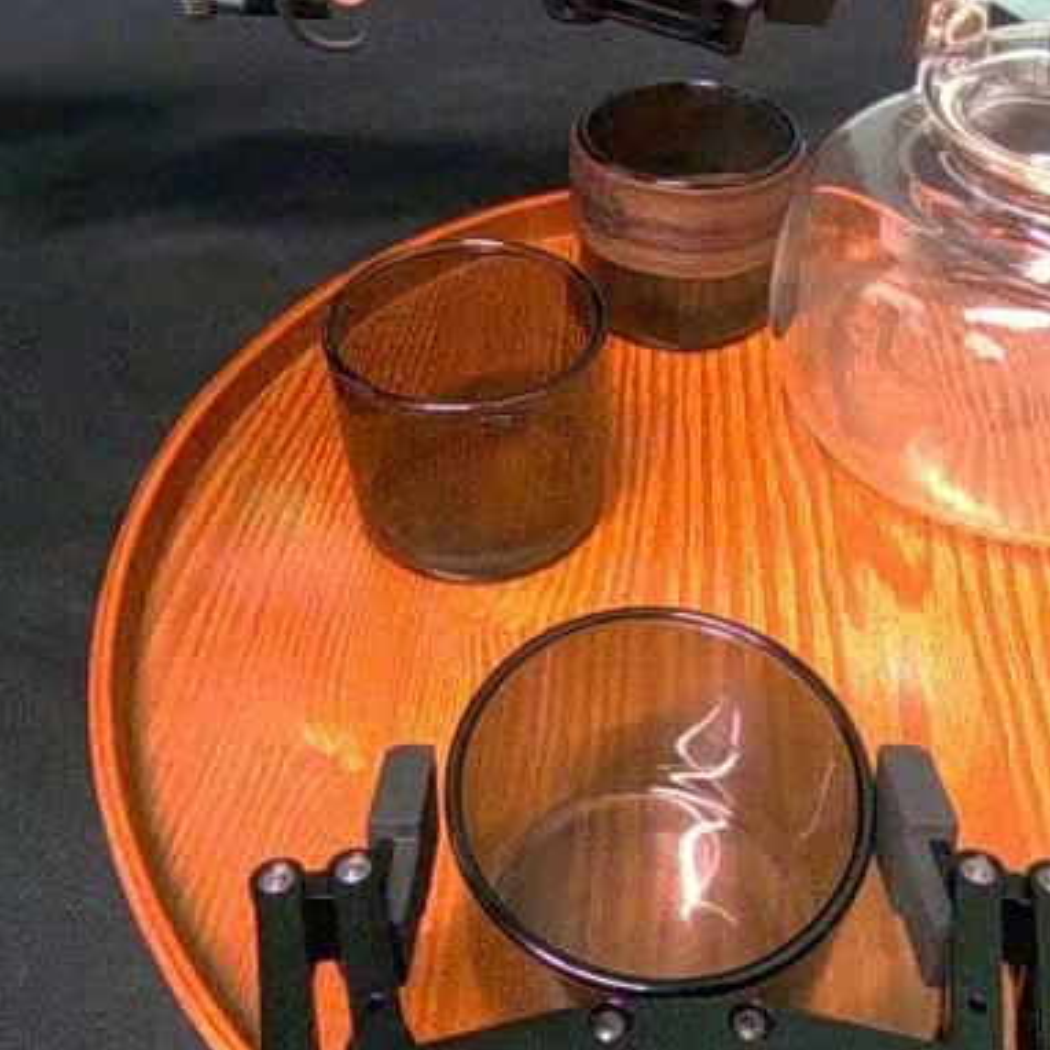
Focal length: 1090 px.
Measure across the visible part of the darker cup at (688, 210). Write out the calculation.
Actual size ≈ 8.9 cm
Endpoints: (688, 81), (688, 350)
Size in pixels = 350 − 81 = 269 px
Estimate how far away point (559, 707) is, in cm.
19.2
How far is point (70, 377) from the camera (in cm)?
33.4
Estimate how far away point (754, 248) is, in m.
0.315
